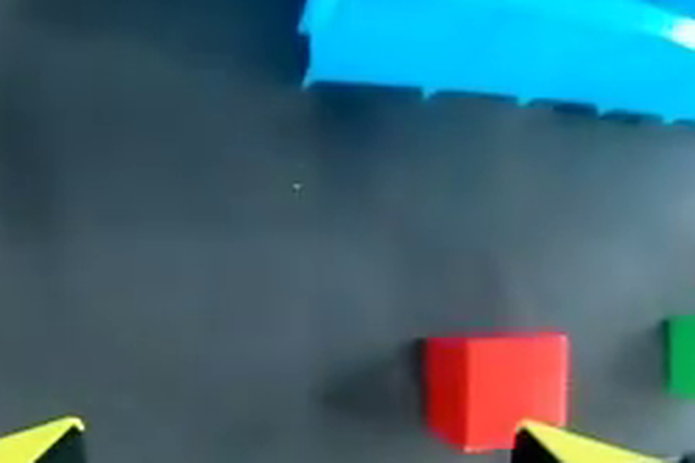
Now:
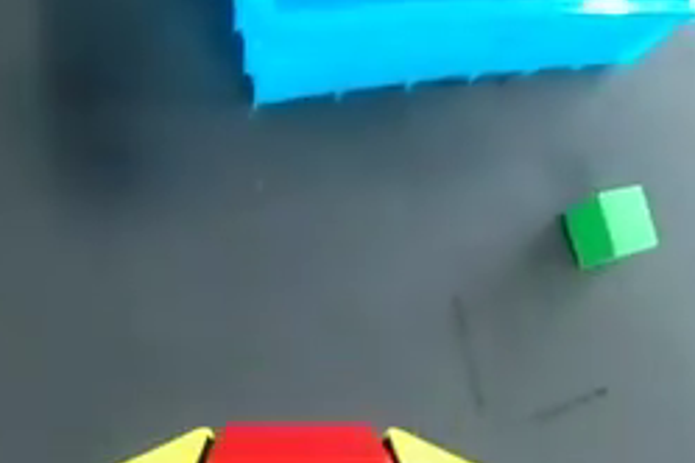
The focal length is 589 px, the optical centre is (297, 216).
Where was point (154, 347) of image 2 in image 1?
[94, 398]
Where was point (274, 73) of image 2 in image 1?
[346, 41]
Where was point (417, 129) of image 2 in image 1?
[519, 164]
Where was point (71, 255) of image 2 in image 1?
[4, 243]
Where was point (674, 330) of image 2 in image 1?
out of view
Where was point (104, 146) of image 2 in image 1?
[81, 96]
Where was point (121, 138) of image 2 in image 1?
[107, 88]
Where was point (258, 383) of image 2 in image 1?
out of view
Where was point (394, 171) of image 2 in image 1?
[479, 217]
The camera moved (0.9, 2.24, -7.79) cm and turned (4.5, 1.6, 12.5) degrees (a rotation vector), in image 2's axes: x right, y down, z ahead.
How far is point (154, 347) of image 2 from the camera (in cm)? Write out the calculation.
Same point in image 1: (94, 398)
Lens distortion: too large to triangulate
Depth by eye ~ 22.4 cm
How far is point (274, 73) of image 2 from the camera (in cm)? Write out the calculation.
Same point in image 1: (346, 41)
Lens distortion: small
Corrected for the turn = (346, 41) rotated by (-4.5, -1.6, -12.5) degrees = (296, 86)
Disparity in x = 296 - 274 = 22 px
Pixels from centre = 296 - 297 = -1 px
Depth = (focal length * move right - pixels from centre * move ahead) / disparity = (589 * 0.9 - (-1) * (-7.79)) / 22 = (530.1 - 7.79) / 22 = 522.31 / 22 = 23.7 cm
